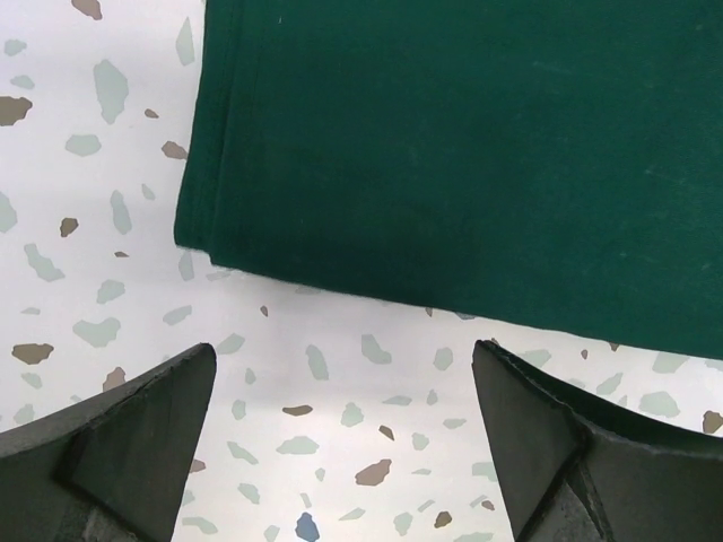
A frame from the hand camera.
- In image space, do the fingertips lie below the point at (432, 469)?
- No.
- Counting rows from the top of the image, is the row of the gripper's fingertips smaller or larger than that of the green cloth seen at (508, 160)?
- The row number is larger for the gripper's fingertips.
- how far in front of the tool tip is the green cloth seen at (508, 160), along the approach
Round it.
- About 7 centimeters along the axis.
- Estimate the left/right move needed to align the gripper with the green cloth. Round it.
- Maybe 6 centimeters to the right.
